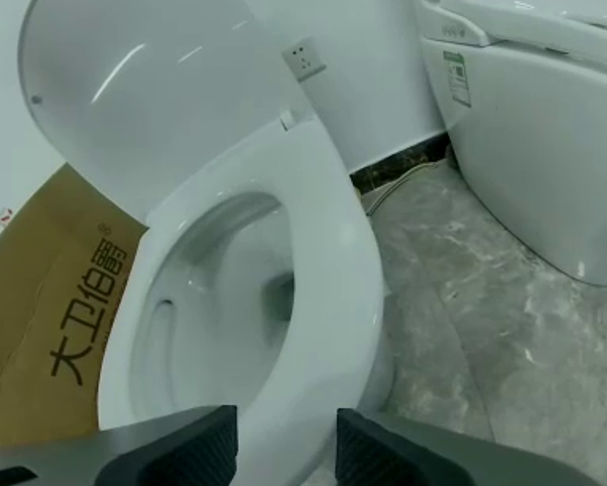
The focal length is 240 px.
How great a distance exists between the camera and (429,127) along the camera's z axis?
674 mm

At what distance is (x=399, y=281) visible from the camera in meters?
0.550

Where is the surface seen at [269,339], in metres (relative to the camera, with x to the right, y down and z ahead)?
(-0.056, 0.160, 0.376)

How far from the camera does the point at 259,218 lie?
1.287 feet

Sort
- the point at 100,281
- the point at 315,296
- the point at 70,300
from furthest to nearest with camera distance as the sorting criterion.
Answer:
1. the point at 100,281
2. the point at 70,300
3. the point at 315,296

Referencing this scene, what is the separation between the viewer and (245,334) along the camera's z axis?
0.374 meters

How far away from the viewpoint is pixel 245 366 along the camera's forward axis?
1.078ft

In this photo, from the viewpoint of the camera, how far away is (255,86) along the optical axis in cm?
28.9

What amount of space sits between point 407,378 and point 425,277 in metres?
0.234

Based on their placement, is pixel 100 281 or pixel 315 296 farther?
pixel 100 281

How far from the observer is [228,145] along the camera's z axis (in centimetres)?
33.7

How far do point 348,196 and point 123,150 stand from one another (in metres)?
0.351

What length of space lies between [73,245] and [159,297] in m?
0.303

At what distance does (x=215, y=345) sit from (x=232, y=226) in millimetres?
199

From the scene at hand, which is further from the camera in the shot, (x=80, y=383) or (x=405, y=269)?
(x=405, y=269)

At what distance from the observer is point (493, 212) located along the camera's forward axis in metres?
0.527

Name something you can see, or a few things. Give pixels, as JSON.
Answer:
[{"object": "lid", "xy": [139, 37]}]

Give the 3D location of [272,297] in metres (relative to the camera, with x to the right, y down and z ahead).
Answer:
(-0.059, 0.104, 0.447)
